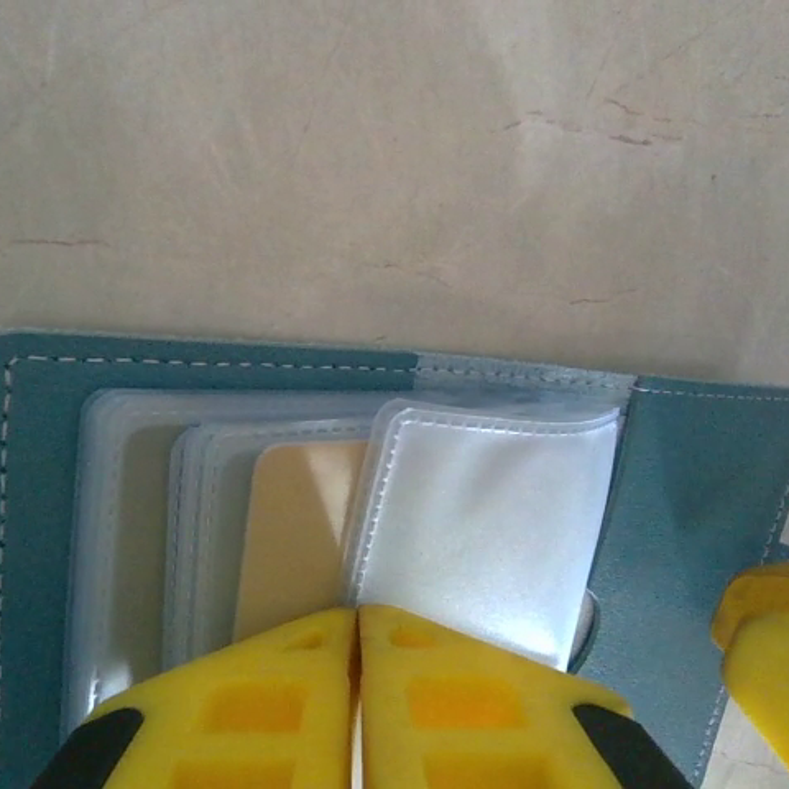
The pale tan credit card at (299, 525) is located 2.2 cm from the end effector's fingertips.
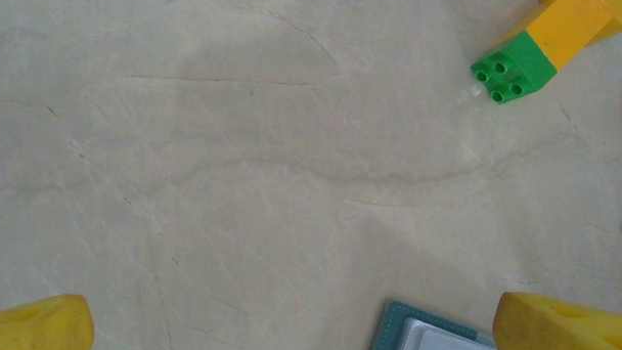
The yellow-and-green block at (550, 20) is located 23.9 cm from the end effector's fingertips.
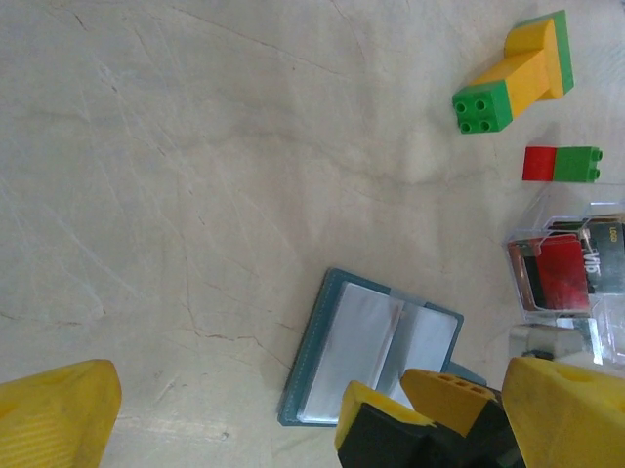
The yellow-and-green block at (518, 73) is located 28.7 cm from the end effector's fingertips.
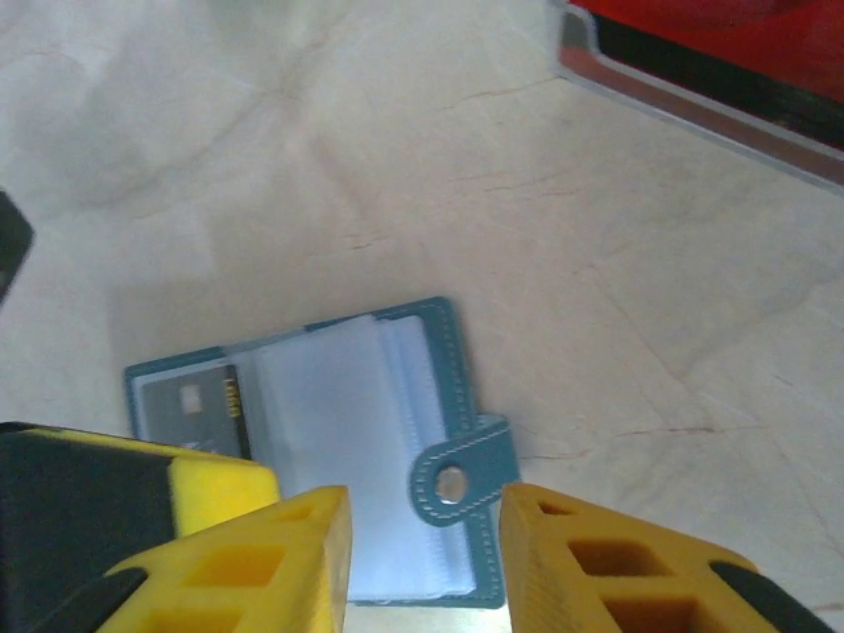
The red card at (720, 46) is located 12.7 cm from the end effector's fingertips.
